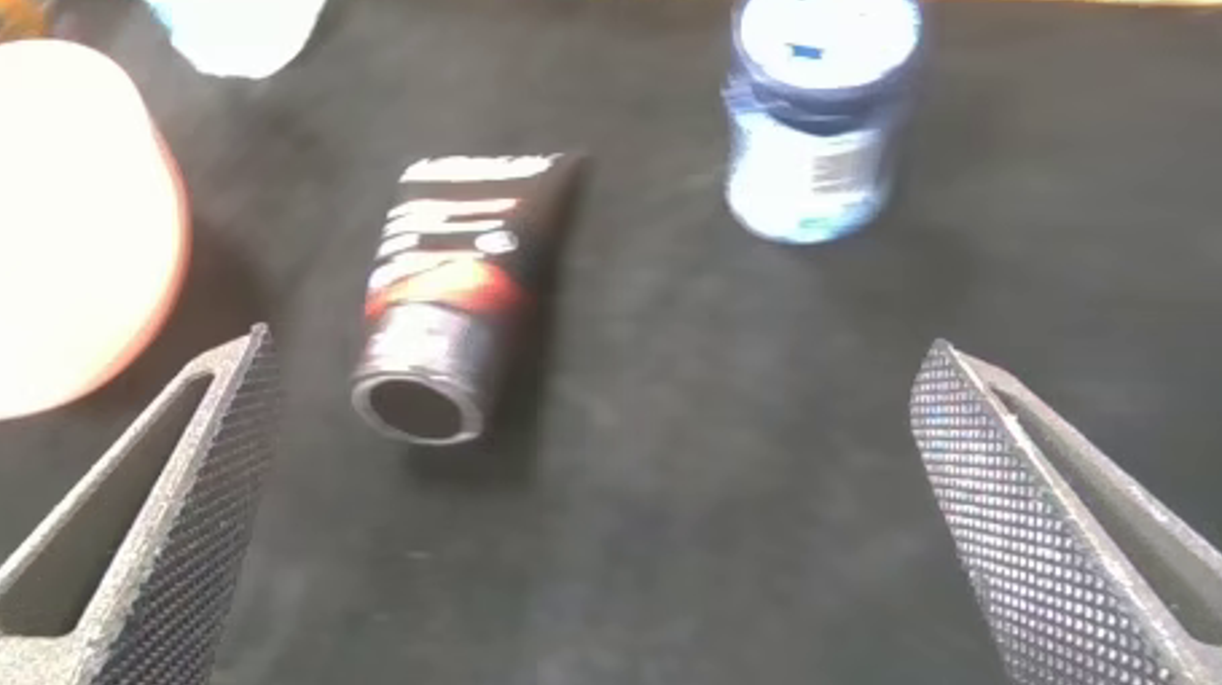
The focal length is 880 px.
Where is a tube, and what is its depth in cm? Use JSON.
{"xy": [479, 208], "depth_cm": 32.6}
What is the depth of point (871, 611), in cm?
26.5
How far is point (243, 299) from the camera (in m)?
0.359
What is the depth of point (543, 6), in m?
0.380
